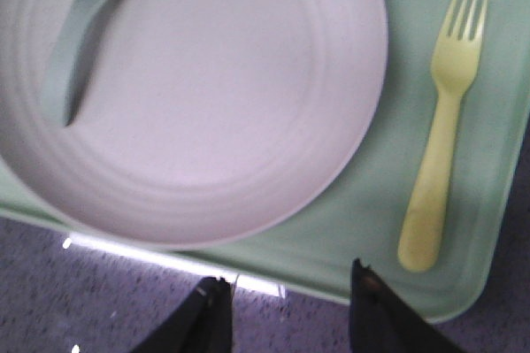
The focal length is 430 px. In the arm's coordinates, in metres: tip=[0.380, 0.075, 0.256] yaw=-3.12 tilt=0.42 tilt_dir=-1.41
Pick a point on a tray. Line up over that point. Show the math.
Tray: at (307, 252)
Going straight down, the gripper lands at: (304, 255)
Error right in the picture ~ 0.002 m
Error up in the picture ~ 0.001 m
Picture right, in the arm's axes = (cos(yaw), sin(yaw)) = (cos(-3.12), sin(-3.12)) = (-1.000, -0.022)
Picture up, in the arm's axes = (-sin(yaw), cos(yaw)) = (0.022, -1.000)
Move = error right * picture right + error up * picture up = 0.002 * (-1.000, -0.022) + 0.001 * (0.022, -1.000) = (-0.002, -0.001) m
New position = tip + move = (0.380, 0.075) + (-0.002, -0.001) = (0.378, 0.074) m
Length of the move = sqrt((-0.002)**2 + (-0.001)**2) = 0.002 m
Already lined up (within 0.02 m)? 0.002 < 0.02, so yes
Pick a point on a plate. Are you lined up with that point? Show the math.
Plate: at (228, 102)
Going straight down, the gripper lands at: (304, 255)
Error right in the picture ~ -0.042 m
Error up in the picture ~ 0.091 m
Picture right, in the arm's axes = (cos(yaw), sin(yaw)) = (cos(-3.12), sin(-3.12)) = (-1.000, -0.022)
Picture up, in the arm's axes = (-sin(yaw), cos(yaw)) = (0.022, -1.000)
Move = error right * picture right + error up * picture up = -0.042 * (-1.000, -0.022) + 0.091 * (0.022, -1.000) = (0.044, -0.090) m
New position = tip + move = (0.380, 0.075) + (0.044, -0.090) = (0.424, -0.015) m
Length of the move = sqrt(0.044**2 + (-0.090)**2) = 0.100 m
Lined up (within 0.02 m)? 0.100 >= 0.02, so no
